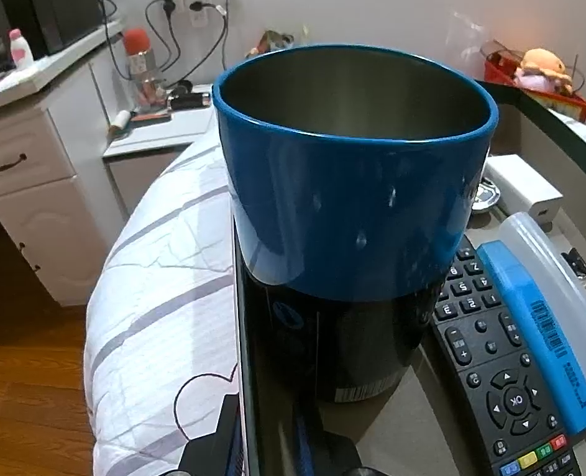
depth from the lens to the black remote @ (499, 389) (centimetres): 13
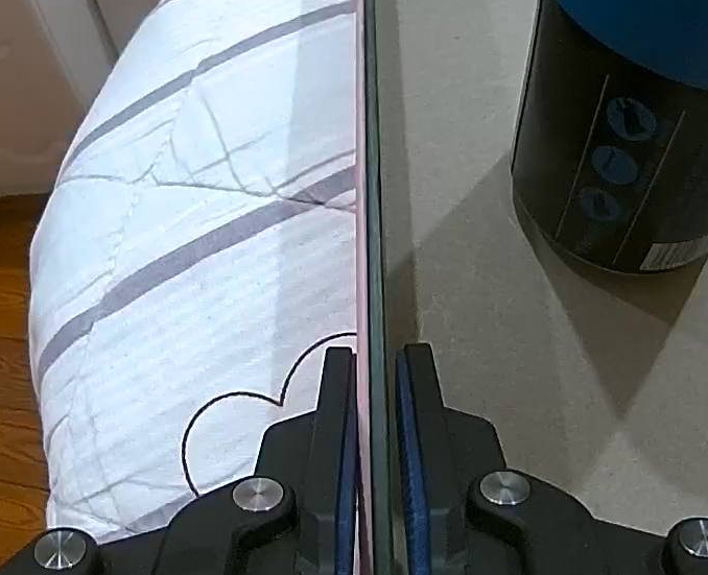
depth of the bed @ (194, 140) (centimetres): 19
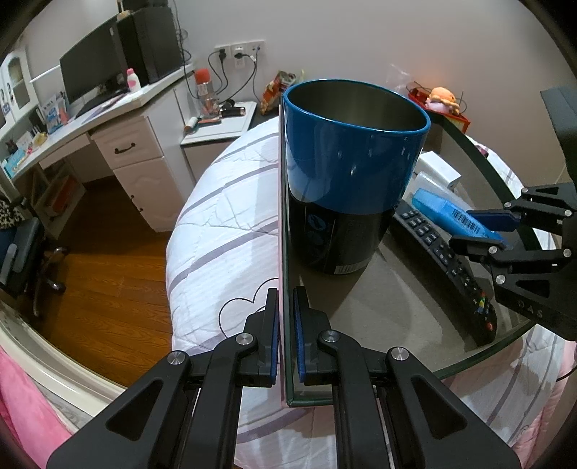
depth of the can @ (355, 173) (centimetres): 8
